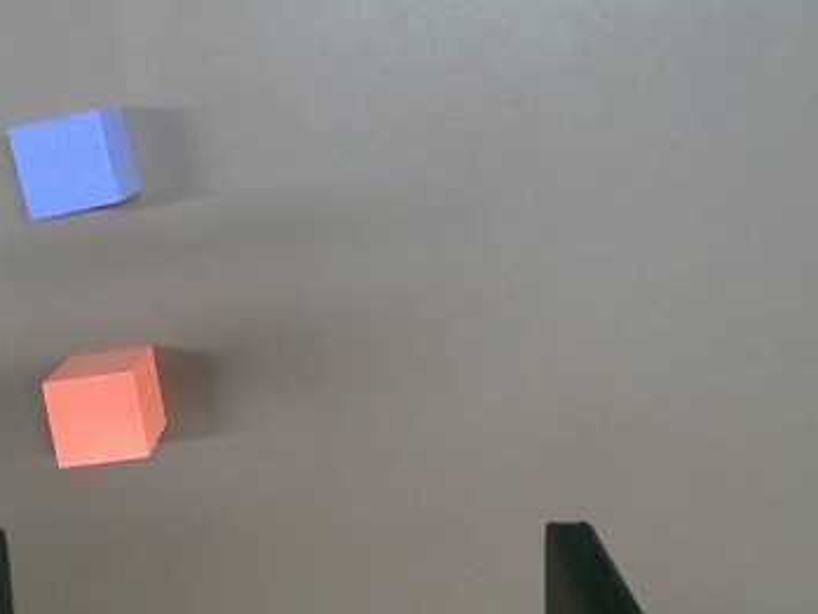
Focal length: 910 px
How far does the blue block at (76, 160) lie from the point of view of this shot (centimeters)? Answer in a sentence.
The blue block at (76, 160) is at a depth of 57.0 cm.
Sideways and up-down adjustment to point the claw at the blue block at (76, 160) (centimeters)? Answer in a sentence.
Getting the TCP in line with the blue block at (76, 160) takes 15.0 cm left and 4.3 cm up.
